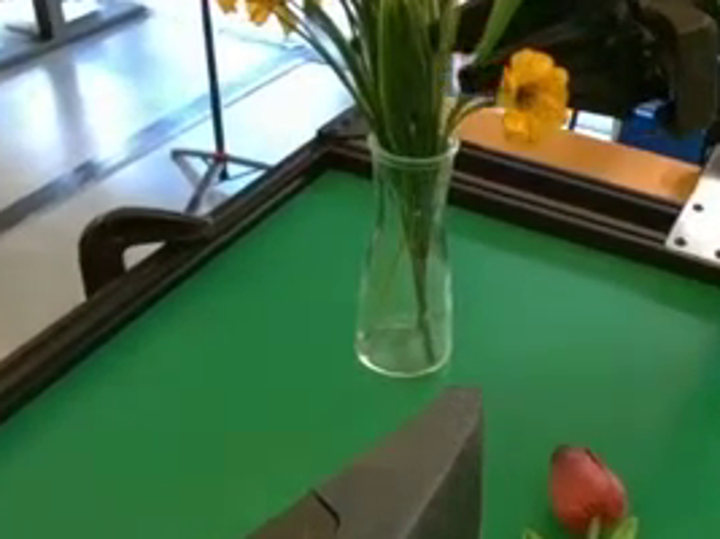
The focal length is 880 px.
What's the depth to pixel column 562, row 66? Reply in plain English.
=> Along the camera's viewing axis, pixel column 562, row 66 is 37.3 centimetres out.
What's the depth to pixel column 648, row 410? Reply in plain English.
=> Along the camera's viewing axis, pixel column 648, row 410 is 48.7 centimetres out.
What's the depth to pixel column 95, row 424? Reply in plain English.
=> Along the camera's viewing axis, pixel column 95, row 424 is 49.3 centimetres out.
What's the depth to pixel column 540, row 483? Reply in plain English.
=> Along the camera's viewing axis, pixel column 540, row 483 is 44.7 centimetres out.
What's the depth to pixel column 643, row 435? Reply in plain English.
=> Along the camera's viewing axis, pixel column 643, row 435 is 47.3 centimetres out.
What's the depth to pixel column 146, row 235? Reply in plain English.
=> Along the camera's viewing axis, pixel column 146, row 235 is 59.6 centimetres out.
